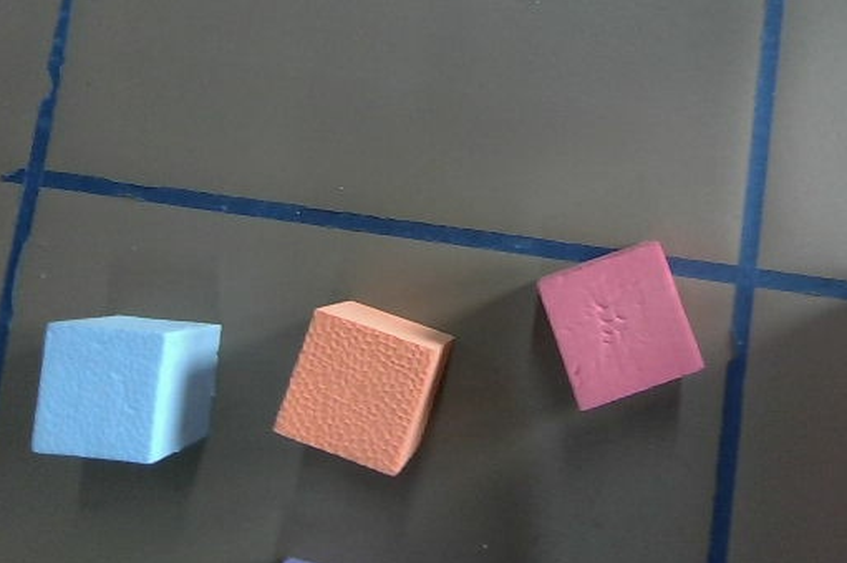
Suppose the picture is rotated 270 degrees clockwise. Is the top block at (617, 313) then in the top or bottom half?
top
Sweeping your eyes across from the left edge, would the top block at (617, 313) be seen after or before the midpoint?
after
